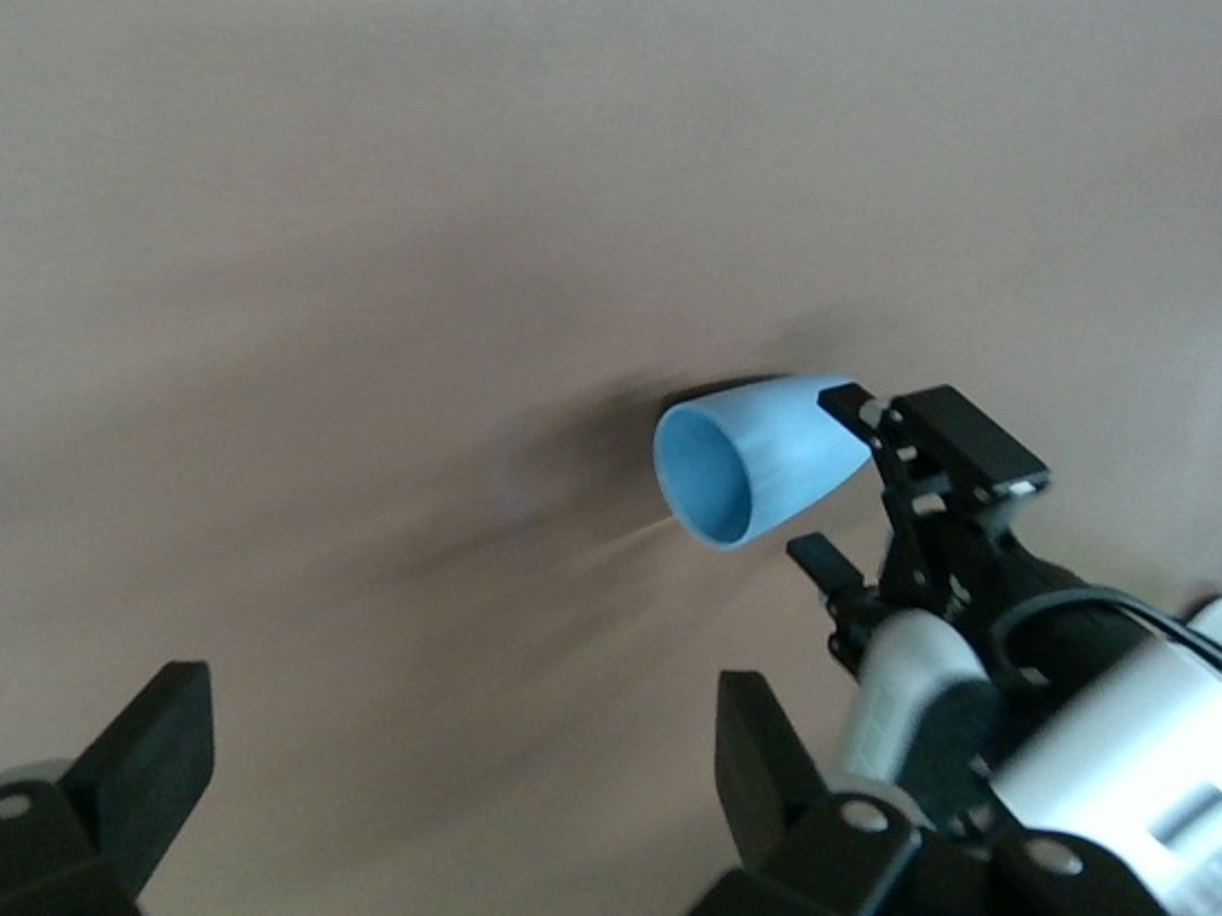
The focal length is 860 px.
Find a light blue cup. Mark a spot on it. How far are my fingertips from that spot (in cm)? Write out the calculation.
Where the fingertips would meet: pixel (465, 718), depth ≈ 16.4 cm
Light blue cup: pixel (746, 455), depth ≈ 41.7 cm
Forward = object depth - fingertip depth = 41.7 - 16.4 = 25.3 cm
Right of the fingertips ≈ 12.0 cm
Down from the fingertips ≈ -3.2 cm
Total distance = √(forward² + right² + down²) = √(25.3² + 12.0² + (-3.2)²) = 28.2 cm
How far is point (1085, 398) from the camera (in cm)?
64.1
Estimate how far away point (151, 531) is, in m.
0.375
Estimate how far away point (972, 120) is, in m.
0.500
